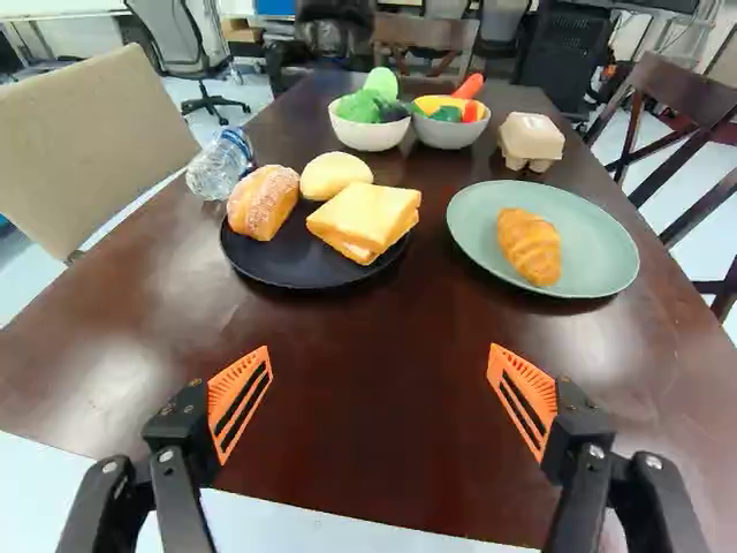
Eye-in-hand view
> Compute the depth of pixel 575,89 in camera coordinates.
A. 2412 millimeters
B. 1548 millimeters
A
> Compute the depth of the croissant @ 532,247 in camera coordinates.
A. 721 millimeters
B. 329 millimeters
B
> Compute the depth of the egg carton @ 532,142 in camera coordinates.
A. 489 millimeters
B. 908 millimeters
A
